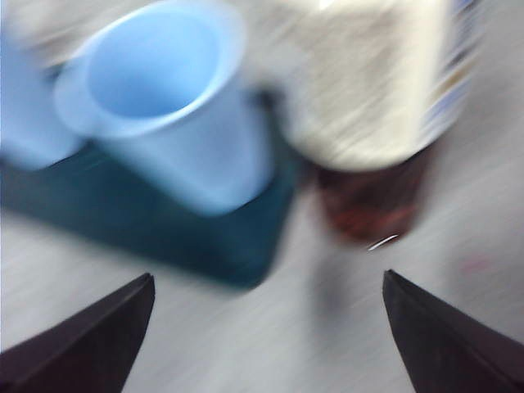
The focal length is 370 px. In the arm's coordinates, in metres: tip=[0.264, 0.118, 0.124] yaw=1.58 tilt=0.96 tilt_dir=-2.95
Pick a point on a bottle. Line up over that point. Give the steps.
Bottle: pixel (373, 73)
Spot straight below the gripper: (315, 343)
Error right in the image ≈ 0.039 m
Error up in the image ≈ 0.043 m
Image right, in the arm's axes = (cos(yaw), sin(yaw)) = (cos(1.58), sin(1.58)) = (-0.009, 1.000)
Image up, in the arm's axes = (-sin(yaw), cos(yaw)) = (-1.000, -0.009)
Move = error right × image right + error up × image up = 0.039 × (-0.009, 1.000) + 0.043 × (-1.000, -0.009) = (-0.043, 0.039) m
Goal = tip + move = (0.264, 0.118) + (-0.043, 0.039) = (0.221, 0.157) m
Length of the move = √((-0.043)² + 0.039²) = 0.058 m
Lined up already (within 0.02 m)? 0.058 ≥ 0.02, so no
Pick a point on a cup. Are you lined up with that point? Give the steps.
Cup: pixel (150, 89)
Spot straight below the gripper: (315, 343)
Error right in the image ≈ -0.078 m
Error up in the image ≈ 0.130 m
Image right, in the arm's axes = (cos(yaw), sin(yaw)) = (cos(1.58), sin(1.58)) = (-0.009, 1.000)
Image up, in the arm's axes = (-sin(yaw), cos(yaw)) = (-1.000, -0.009)
Move = error right × image right + error up × image up = -0.078 × (-0.009, 1.000) + 0.130 × (-1.000, -0.009) = (-0.129, -0.079) m
Goal = tip + move = (0.264, 0.118) + (-0.129, -0.079) = (0.135, 0.039) m
Length of the move = √((-0.129)² + (-0.079)²) = 0.151 m
Lined up (within 0.02 m)? 0.151 ≥ 0.02, so no
